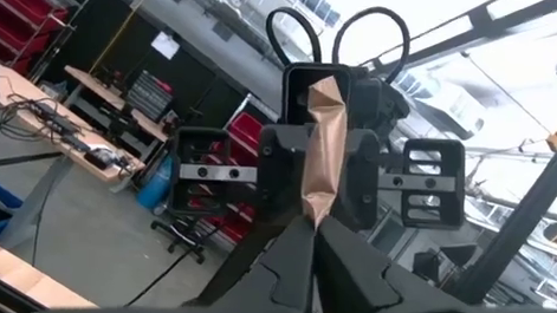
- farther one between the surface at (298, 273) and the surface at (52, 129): The surface at (52, 129)
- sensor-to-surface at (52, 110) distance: 6 ft
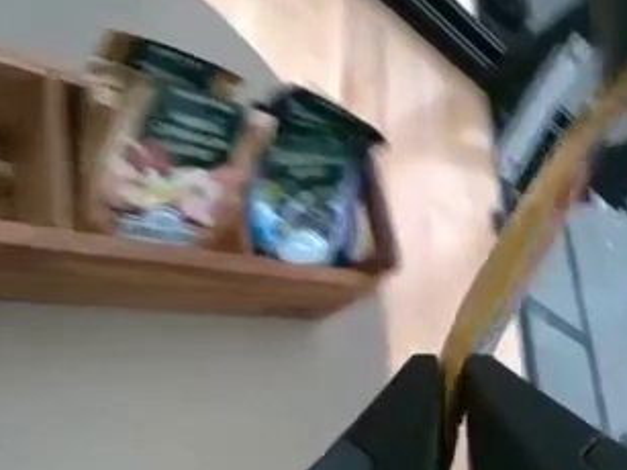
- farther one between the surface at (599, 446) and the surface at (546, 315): The surface at (546, 315)
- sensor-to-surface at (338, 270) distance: 1 ft
